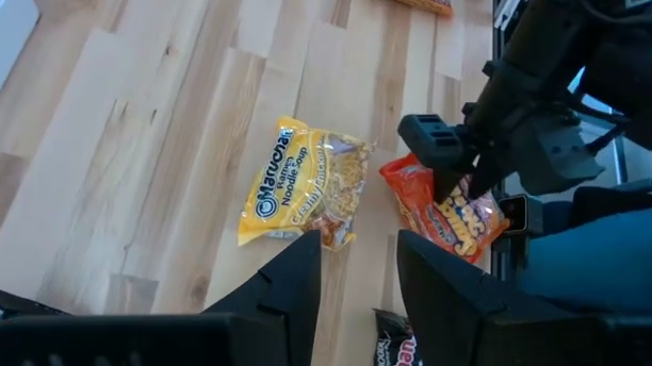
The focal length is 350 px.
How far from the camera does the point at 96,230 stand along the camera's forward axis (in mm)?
305

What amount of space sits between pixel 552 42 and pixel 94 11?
0.42m

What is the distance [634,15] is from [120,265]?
0.43 metres

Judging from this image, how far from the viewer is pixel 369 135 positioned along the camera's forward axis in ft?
1.37

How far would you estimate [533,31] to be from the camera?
254 millimetres

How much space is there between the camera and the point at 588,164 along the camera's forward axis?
27.3cm

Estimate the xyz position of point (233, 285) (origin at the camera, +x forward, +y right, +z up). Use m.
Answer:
(0.329, -0.088, -0.099)

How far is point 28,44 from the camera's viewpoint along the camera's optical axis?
32.5 centimetres

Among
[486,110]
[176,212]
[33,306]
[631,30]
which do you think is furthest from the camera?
[176,212]

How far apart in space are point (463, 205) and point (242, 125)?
0.26 meters

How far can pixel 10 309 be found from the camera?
0.23 metres

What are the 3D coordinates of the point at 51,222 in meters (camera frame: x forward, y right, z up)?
(0.296, -0.237, -0.035)

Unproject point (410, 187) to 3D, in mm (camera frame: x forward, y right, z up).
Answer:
(372, 91, -5)

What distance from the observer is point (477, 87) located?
497 mm

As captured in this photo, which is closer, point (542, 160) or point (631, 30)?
point (631, 30)

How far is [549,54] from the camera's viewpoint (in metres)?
0.25

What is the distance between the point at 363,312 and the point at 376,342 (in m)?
0.03

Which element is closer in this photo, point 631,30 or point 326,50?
point 631,30

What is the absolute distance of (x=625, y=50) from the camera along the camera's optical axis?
217 millimetres

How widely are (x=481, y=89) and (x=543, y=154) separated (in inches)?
10.32

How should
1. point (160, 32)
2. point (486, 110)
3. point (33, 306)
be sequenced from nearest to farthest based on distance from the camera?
point (33, 306), point (486, 110), point (160, 32)

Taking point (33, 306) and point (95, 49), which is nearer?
point (33, 306)

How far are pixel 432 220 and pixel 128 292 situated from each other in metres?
0.30
